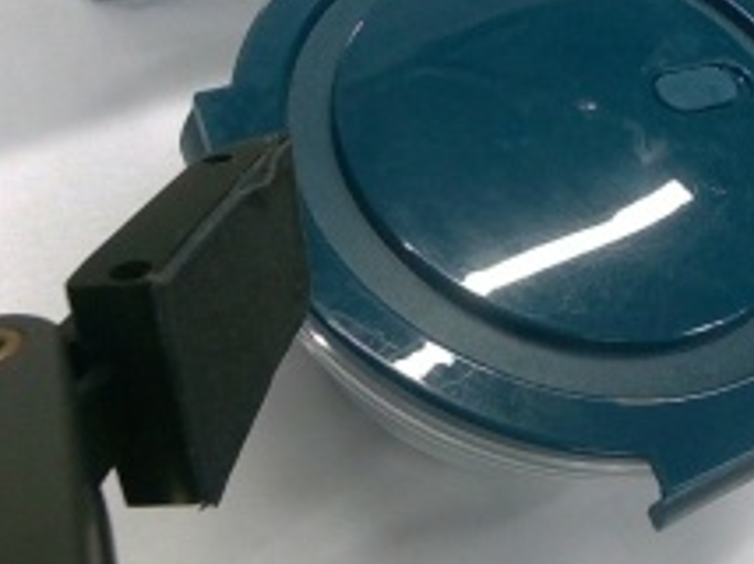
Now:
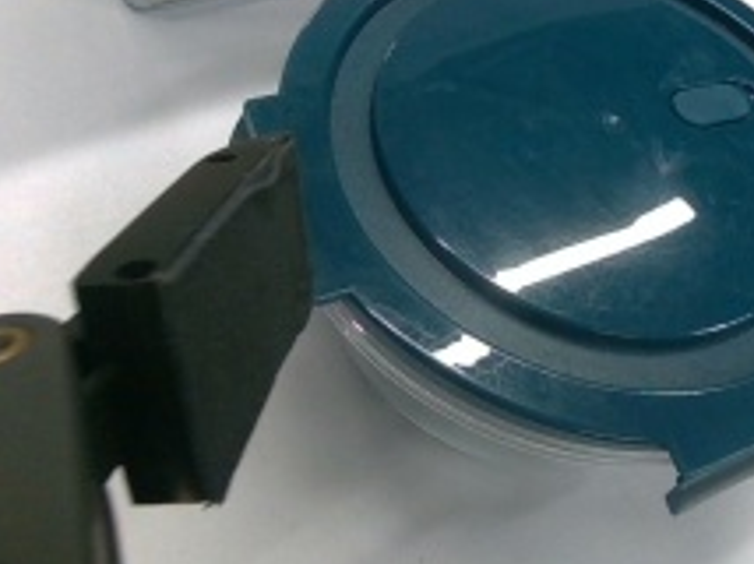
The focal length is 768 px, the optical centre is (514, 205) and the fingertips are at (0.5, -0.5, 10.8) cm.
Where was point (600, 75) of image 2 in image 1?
[578, 60]
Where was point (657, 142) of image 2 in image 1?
[638, 130]
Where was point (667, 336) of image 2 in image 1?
[650, 339]
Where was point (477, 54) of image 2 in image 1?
[446, 39]
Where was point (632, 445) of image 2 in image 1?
[611, 459]
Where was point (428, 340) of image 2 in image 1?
[389, 349]
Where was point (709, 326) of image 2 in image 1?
[696, 326]
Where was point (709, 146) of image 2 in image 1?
[694, 133]
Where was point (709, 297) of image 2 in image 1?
[695, 295]
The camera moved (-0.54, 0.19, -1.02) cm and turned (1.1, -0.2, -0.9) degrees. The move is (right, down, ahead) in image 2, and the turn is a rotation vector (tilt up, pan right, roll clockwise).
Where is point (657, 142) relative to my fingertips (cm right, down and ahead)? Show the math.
Same point in image 1: (638, 130)
Lens distortion: small
Corrected for the turn = (638, 130) rotated by (-1.1, 0.2, 0.9) degrees = (642, 147)
Parallax in x = 642 - 657 = -15 px
Pixels from centre = 642 - 514 = 128 px
Depth = (focal length × move right - pixels from centre × move ahead) / parallax = (768 × (-0.54) - 128 × (-1.02)) / (-15) = (-414.72 - (-130.56)) / (-15) = -284.16 / (-15) = 18.9 cm
Right of the camera = (x - centre x) × depth / focal length = (657 - 514) × 18.9 / 768 = 3.5 cm
Down from the camera = (y - centre y) × depth / focal length = (142 - 205) × 18.9 / 768 = -1.6 cm
Offset = (right, down, depth) - fingertips = (3.5, -1.6, 18.9) - (0.5, -0.5, 10.8) = (3.0, -1.1, 8.1) cm
Is that point where the fingertips would close? no
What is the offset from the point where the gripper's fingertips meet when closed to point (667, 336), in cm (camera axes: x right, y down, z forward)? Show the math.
Same point in image 1: (650, 339)
Lens distortion: small
Corrected for the turn = (650, 339) rotated by (-1.1, 0.2, 0.9) degrees = (651, 356)
Parallax in y = 356 - 336 = 20 px
Pixels from centre = 356 - 205 = 151 px
Depth = (focal length × move down - pixels from centre × move ahead) / parallax = (768 × 0.19 - 151 × (-1.02)) / 20 = (145.92 - (-154.02)) / 20 = 299.94 / 20 = 15.0 cm
Right of the camera = (x - centre x) × depth / focal length = (667 - 514) × 15.0 / 768 = 3.0 cm
Down from the camera = (y - centre y) × depth / focal length = (336 - 205) × 15.0 / 768 = 2.6 cm
Offset = (right, down, depth) - fingertips = (3.0, 2.6, 15.0) - (0.5, -0.5, 10.8) = (2.5, 3.1, 4.2) cm
Is that point where the fingertips would close? no
